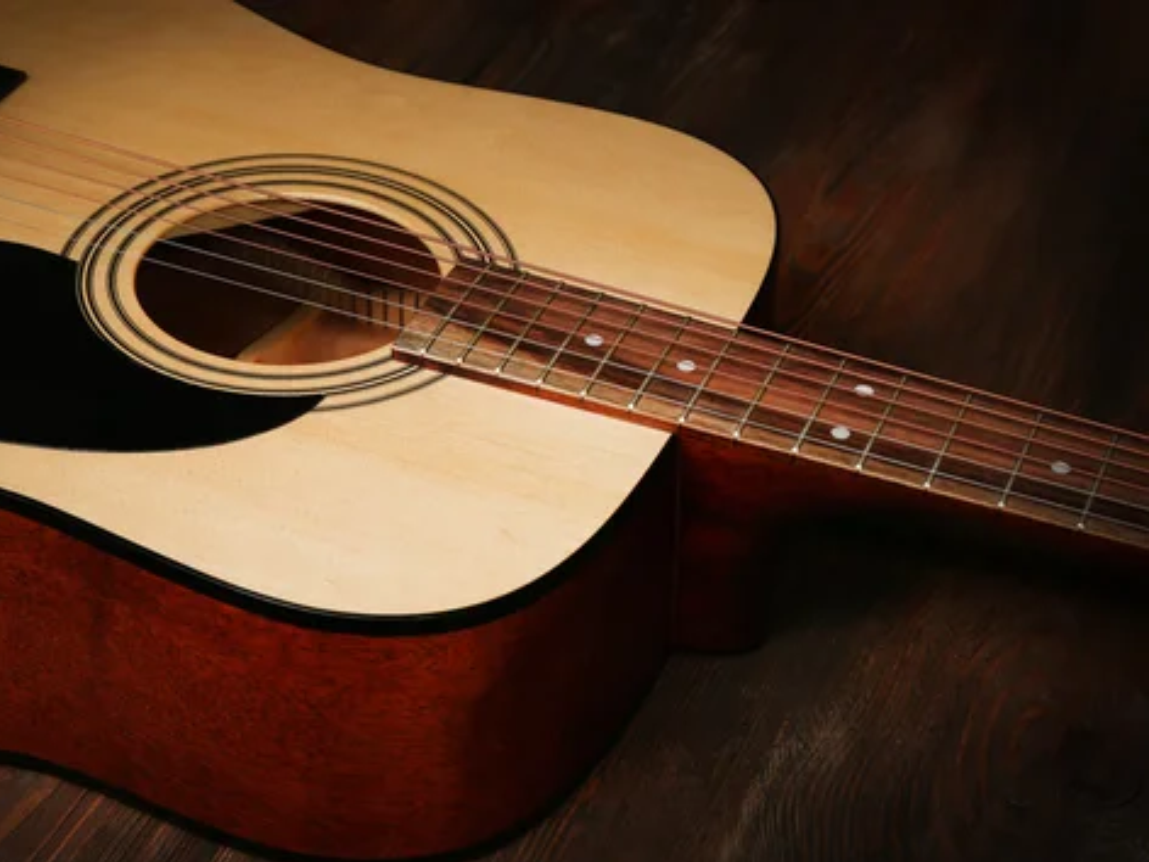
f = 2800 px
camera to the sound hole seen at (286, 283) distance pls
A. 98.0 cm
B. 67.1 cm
A
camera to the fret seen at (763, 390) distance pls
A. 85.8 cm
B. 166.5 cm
A
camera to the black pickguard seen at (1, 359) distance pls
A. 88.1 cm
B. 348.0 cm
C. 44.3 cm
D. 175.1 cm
A
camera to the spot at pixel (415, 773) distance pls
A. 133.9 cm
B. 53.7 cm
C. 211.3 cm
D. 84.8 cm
D
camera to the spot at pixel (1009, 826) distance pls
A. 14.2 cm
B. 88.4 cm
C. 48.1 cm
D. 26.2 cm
B
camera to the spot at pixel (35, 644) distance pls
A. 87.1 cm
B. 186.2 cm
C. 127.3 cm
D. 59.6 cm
A
